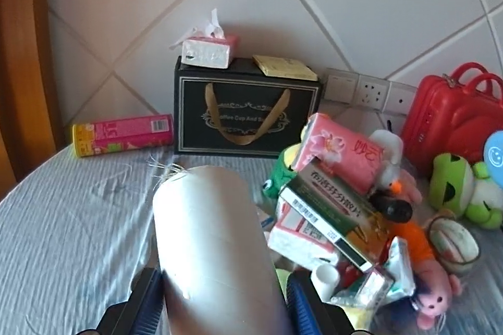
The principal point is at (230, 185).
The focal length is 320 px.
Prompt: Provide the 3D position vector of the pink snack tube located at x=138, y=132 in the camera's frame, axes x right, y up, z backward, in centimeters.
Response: (-17.8, 12.3, -62.2)

